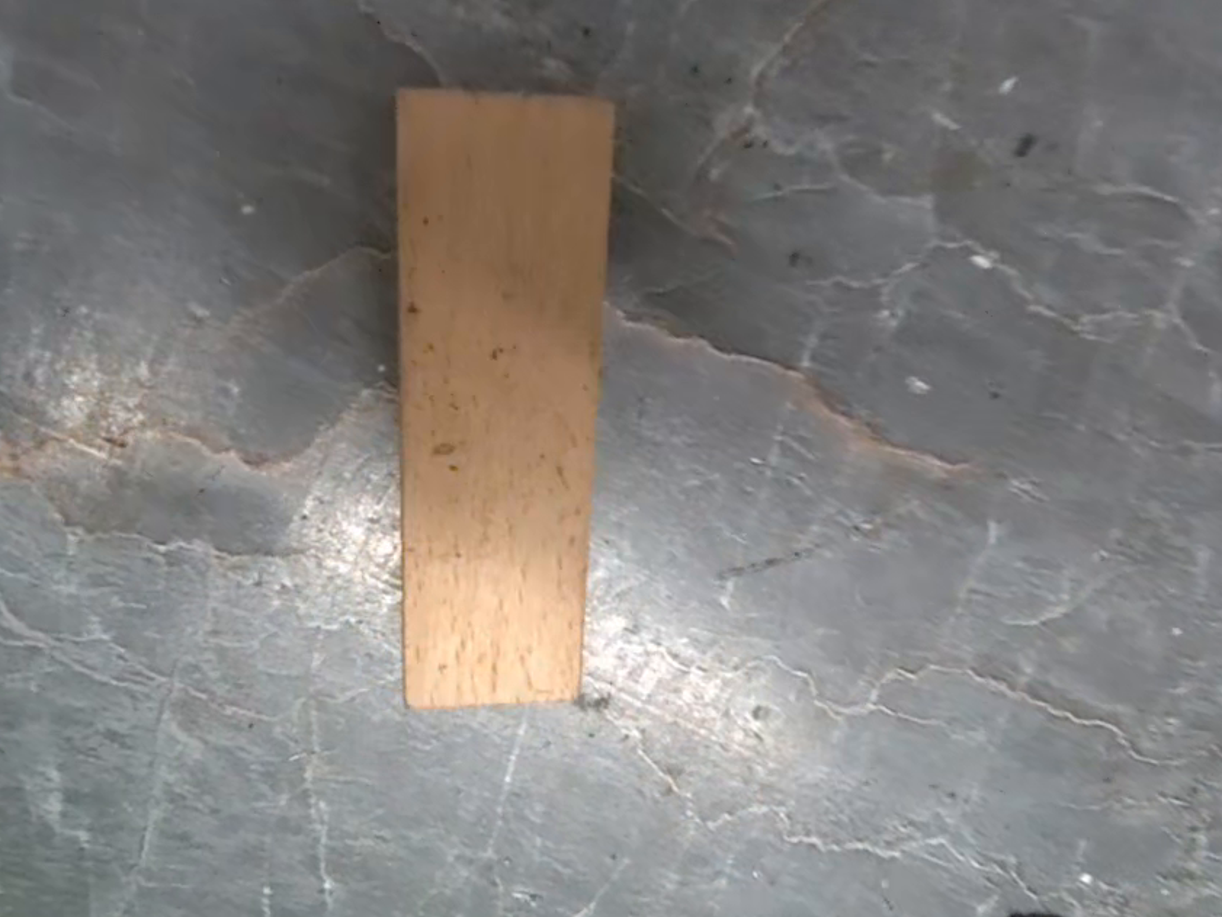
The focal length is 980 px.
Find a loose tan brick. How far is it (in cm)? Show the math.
Pixel: (500, 397)
Opposite edges: (504, 93), (504, 705)
Span in the image = 705 - 93 = 612 px
Physical span ≈ 7.5 cm
Distance from the camera = focal length * physical span / span in the image = 980 * 7.5 / 612 = 12.0 cm
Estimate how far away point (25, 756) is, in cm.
14.3
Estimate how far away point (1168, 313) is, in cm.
14.8
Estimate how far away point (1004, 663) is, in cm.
16.5
